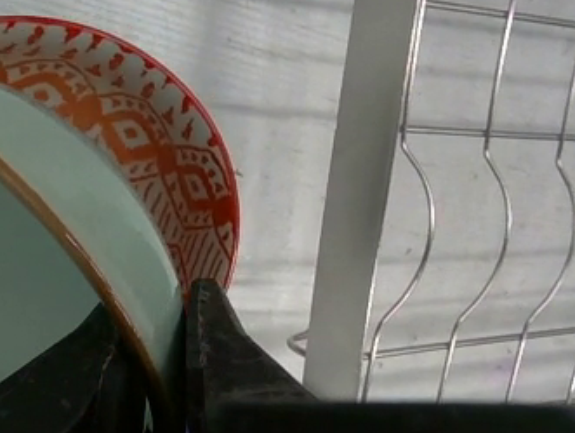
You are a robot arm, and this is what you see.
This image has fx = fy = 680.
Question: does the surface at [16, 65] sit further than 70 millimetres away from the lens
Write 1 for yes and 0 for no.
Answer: 1

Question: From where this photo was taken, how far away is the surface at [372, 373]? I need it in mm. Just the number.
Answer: 323

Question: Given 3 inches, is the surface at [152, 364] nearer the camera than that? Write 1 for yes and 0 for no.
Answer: 0

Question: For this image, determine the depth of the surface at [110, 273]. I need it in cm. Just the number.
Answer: 10.4

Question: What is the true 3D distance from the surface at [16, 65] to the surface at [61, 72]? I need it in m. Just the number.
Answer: 0.012

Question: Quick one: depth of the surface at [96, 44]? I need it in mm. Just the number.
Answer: 172

